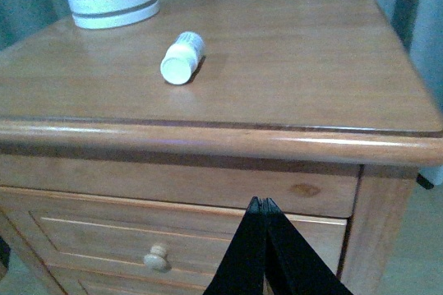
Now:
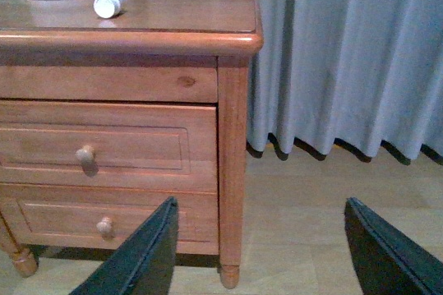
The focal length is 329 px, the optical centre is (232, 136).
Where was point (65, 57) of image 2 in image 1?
[123, 153]
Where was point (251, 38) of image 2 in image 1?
[440, 145]
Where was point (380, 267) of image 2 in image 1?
on the gripper
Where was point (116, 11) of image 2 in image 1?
[192, 72]
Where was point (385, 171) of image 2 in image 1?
out of view
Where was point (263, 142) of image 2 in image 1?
hidden
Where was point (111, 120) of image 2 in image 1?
[188, 224]
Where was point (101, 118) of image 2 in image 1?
[175, 221]
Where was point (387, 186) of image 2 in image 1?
out of view
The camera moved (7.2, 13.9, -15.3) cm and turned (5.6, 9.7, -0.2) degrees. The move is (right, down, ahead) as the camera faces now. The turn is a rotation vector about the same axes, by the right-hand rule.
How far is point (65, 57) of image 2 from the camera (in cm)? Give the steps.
Match in image 1: (123, 153)
Lens distortion: small
With the camera's turn undone = (123, 153) rotated by (-5.6, -9.7, 0.2) degrees = (55, 188)
Parallax in y = 188 - 57 = 131 px
Pixels from centre = 188 - 136 = 52 px
Depth = (focal length * move down - pixels from centre * move ahead) / parallax = (329 * 13.9 - 52 * (-15.3)) / 131 = (4573.1 - (-795.6)) / 131 = 5368.7 / 131 = 41.0 cm
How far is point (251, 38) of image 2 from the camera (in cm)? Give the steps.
Match in image 1: (440, 145)
Lens distortion: small
With the camera's turn undone = (440, 145) rotated by (-5.6, -9.7, 0.2) degrees = (370, 176)
Parallax in y = 176 - 38 = 138 px
Pixels from centre = 176 - 136 = 40 px
Depth = (focal length * move down - pixels from centre * move ahead) / parallax = (329 * 13.9 - 40 * (-15.3)) / 138 = (4573.1 - (-612)) / 138 = 5185.1 / 138 = 37.6 cm
